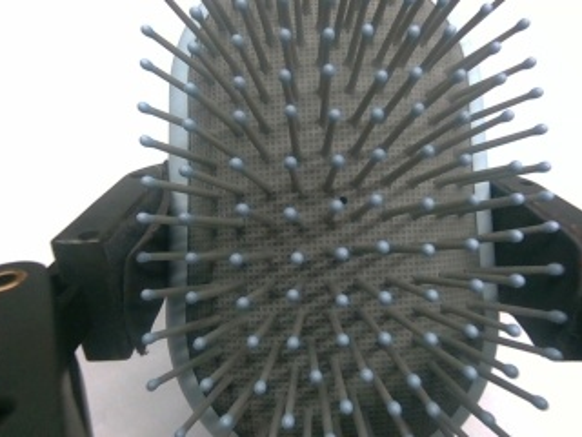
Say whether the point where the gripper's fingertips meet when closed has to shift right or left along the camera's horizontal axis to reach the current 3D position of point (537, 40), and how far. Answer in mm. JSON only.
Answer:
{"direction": "right", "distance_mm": 153}

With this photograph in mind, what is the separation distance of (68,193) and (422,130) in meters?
0.16

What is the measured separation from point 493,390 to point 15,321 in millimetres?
154

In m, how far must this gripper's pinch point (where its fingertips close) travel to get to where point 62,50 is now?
0.21

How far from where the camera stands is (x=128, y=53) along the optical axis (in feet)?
0.74

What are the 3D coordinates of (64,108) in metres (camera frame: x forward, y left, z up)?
(0.203, 0.115, 0.056)

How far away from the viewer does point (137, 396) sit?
0.452ft

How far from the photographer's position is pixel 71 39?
23.1 centimetres

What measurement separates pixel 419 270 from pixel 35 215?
16.2 cm

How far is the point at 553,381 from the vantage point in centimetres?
14.6

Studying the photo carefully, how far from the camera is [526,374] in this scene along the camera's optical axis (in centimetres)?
14.8

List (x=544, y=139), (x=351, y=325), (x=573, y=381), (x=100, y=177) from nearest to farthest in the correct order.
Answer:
1. (x=351, y=325)
2. (x=573, y=381)
3. (x=100, y=177)
4. (x=544, y=139)

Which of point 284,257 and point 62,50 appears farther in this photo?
point 62,50

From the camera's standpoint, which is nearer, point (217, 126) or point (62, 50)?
point (217, 126)

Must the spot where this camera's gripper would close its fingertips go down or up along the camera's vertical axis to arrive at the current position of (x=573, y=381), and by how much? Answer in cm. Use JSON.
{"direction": "down", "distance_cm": 5.8}

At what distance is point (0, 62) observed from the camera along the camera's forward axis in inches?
8.56

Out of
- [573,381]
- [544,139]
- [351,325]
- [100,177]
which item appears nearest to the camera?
[351,325]

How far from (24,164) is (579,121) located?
0.29 meters

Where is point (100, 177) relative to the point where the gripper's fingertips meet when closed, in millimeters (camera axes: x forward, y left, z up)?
(72, 101, 25)

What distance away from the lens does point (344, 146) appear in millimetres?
89

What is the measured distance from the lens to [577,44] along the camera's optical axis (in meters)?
0.26

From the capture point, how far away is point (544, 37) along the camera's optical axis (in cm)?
26.1

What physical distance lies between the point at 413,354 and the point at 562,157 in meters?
0.18

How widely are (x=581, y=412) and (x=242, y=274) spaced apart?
0.14m

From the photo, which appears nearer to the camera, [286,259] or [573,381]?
[286,259]

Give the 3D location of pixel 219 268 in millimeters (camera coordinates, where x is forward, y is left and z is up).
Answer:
(87, 16, -11)

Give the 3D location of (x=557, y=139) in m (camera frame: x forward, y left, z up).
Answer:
(0.212, -0.150, 0.045)
